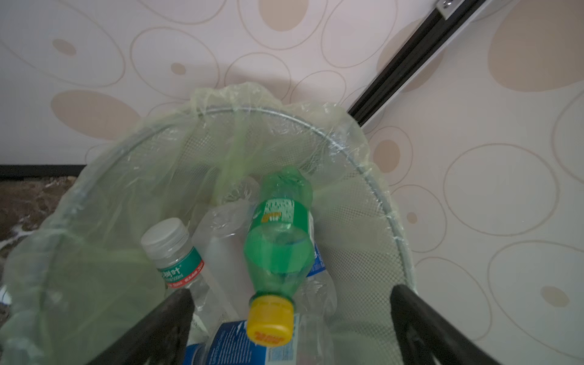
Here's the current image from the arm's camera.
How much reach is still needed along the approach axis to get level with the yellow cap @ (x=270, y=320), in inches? 0.7 inches
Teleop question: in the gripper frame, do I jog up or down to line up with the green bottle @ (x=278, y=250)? down
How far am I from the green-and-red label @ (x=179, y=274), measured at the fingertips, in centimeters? 16.8 centimeters
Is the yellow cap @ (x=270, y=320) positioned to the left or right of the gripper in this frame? left
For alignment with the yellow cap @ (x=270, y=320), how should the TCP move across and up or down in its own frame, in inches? 0.5 inches left, then 1.8 inches down
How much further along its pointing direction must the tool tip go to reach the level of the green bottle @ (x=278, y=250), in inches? 2.5 inches
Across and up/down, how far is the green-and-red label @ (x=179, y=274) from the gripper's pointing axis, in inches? 4.5 inches left, then 3.5 inches down
